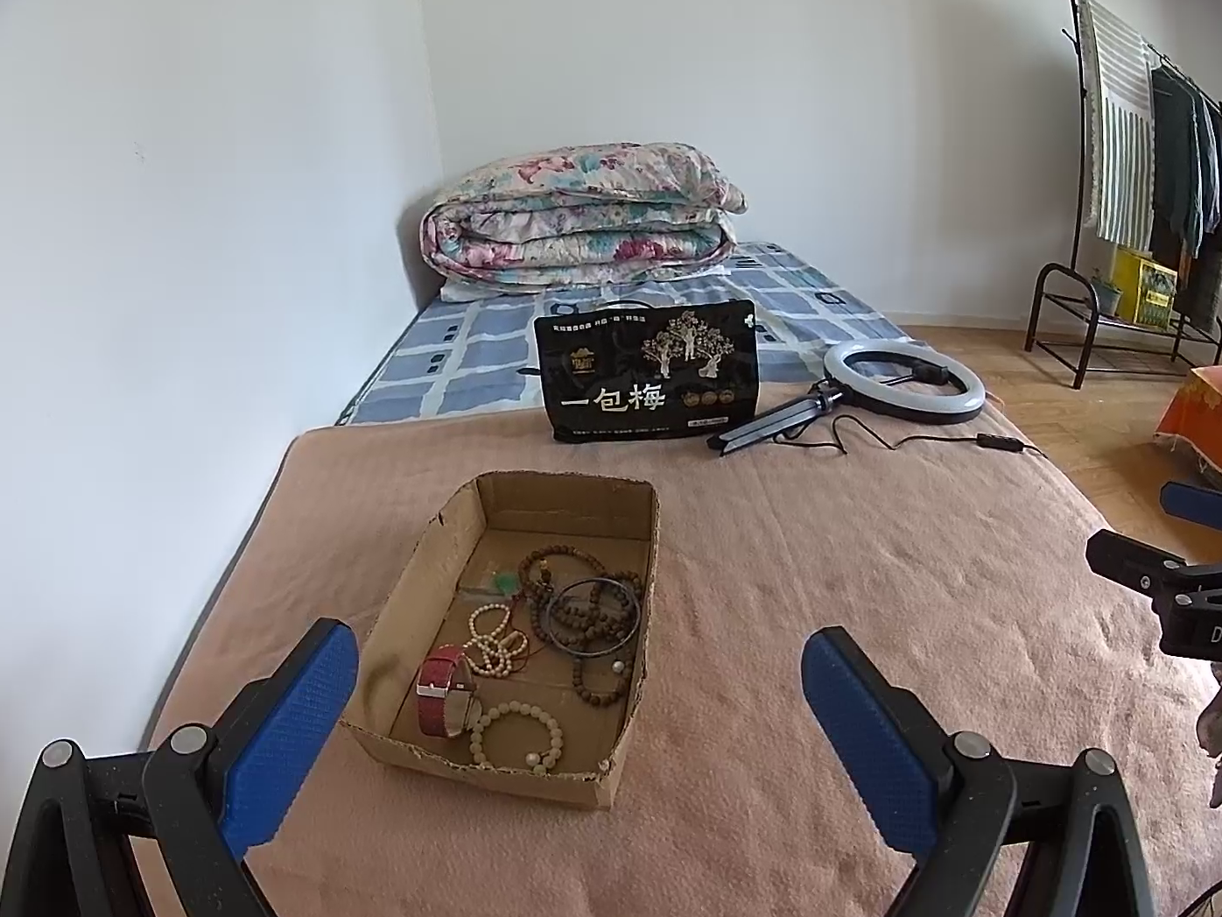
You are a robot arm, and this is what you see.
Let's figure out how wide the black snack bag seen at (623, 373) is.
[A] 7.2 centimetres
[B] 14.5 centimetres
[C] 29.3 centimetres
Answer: B
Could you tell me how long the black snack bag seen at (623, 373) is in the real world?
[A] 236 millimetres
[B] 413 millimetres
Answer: A
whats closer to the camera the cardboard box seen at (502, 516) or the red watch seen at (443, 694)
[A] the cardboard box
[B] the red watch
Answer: B
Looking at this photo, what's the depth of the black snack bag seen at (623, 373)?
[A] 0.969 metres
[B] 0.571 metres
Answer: B
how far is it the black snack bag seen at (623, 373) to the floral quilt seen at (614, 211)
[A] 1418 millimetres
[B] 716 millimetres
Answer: B
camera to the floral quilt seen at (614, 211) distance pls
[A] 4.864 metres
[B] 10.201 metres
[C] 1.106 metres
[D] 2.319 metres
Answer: C
